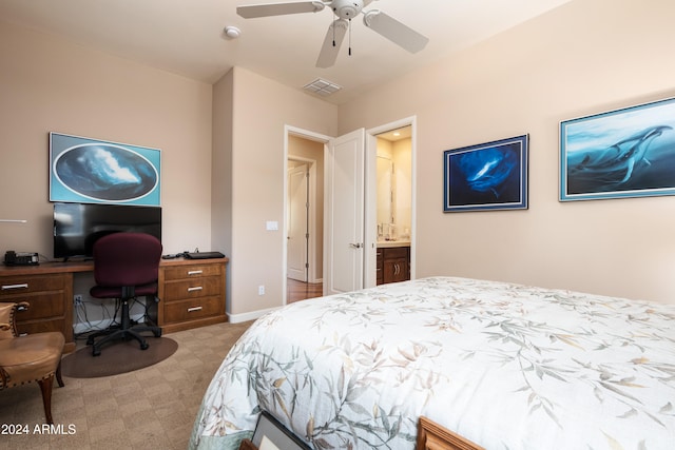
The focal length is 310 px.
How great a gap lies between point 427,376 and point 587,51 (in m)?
2.85

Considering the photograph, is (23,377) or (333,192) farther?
(333,192)

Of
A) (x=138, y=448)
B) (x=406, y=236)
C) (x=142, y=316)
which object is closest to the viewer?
(x=138, y=448)

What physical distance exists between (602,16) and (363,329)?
115 inches

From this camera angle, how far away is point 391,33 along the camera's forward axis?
2.08 meters

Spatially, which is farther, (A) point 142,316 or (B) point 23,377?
(A) point 142,316

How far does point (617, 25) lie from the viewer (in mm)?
2213

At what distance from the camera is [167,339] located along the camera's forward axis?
9.92 feet

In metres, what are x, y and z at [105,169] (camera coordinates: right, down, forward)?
(-2.45, -0.59, 3.29)

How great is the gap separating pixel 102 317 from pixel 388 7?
4.10 metres

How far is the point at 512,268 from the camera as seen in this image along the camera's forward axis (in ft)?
8.93

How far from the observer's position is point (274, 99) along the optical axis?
392 centimetres

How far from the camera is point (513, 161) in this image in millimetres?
2727

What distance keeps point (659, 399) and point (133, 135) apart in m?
4.30

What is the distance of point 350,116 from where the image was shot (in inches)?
173

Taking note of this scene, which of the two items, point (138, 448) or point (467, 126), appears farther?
point (467, 126)

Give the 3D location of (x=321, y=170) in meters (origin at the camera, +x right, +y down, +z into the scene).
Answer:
(-0.32, -1.07, 6.07)

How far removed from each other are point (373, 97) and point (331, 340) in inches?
146

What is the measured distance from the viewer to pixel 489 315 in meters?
1.17

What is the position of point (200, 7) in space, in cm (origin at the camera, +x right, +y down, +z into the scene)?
(-113, -180, 258)

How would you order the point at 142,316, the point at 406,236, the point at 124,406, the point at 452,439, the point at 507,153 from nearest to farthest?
1. the point at 452,439
2. the point at 124,406
3. the point at 507,153
4. the point at 142,316
5. the point at 406,236

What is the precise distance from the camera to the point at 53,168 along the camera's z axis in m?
3.02

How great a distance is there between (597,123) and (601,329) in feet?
6.31
